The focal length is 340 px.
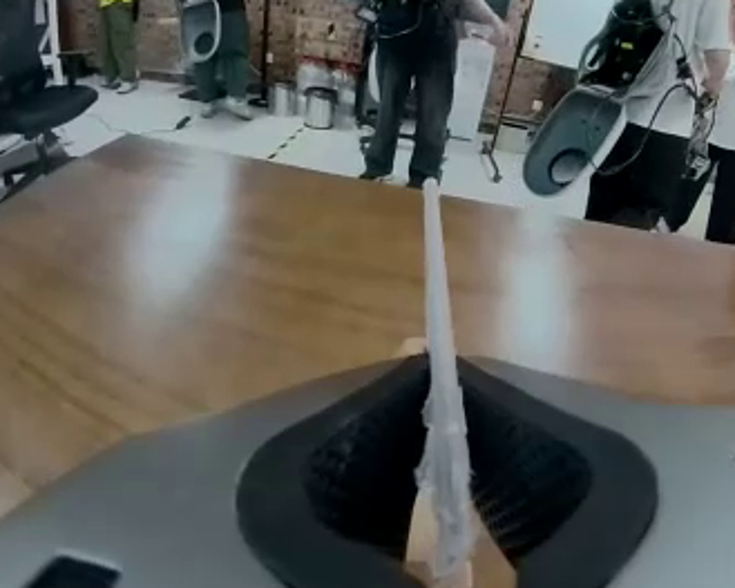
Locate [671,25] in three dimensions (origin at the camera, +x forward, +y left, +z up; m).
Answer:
(0.560, -0.954, 0.785)

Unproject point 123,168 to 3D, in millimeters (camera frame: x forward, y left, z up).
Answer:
(350, 291, 123)

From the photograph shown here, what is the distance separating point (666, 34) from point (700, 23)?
138 millimetres

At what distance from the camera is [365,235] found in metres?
0.314

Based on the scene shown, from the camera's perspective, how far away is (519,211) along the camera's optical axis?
0.365 metres

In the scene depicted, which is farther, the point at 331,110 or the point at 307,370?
the point at 331,110

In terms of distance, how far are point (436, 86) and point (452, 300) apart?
1467 millimetres

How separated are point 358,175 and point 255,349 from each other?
6.056ft

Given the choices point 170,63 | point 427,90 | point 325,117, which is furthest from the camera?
point 170,63

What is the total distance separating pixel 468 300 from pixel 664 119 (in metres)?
1.168

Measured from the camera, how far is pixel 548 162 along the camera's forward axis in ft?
3.362

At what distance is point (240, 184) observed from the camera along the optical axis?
356 mm

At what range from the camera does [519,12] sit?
1.949 meters

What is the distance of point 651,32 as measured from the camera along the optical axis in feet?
2.033

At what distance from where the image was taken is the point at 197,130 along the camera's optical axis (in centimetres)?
215.7

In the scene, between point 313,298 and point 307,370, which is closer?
point 307,370

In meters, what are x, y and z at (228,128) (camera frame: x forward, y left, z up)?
(2.226, 1.051, 1.121)

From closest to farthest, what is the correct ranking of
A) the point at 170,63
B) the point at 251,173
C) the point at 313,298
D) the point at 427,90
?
the point at 313,298
the point at 251,173
the point at 427,90
the point at 170,63

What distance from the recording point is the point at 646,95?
0.730 m

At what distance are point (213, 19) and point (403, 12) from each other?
153.4cm

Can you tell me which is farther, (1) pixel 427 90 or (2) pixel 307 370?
(1) pixel 427 90

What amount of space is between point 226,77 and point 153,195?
2436 millimetres

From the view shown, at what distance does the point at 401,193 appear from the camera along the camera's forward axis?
1.223ft
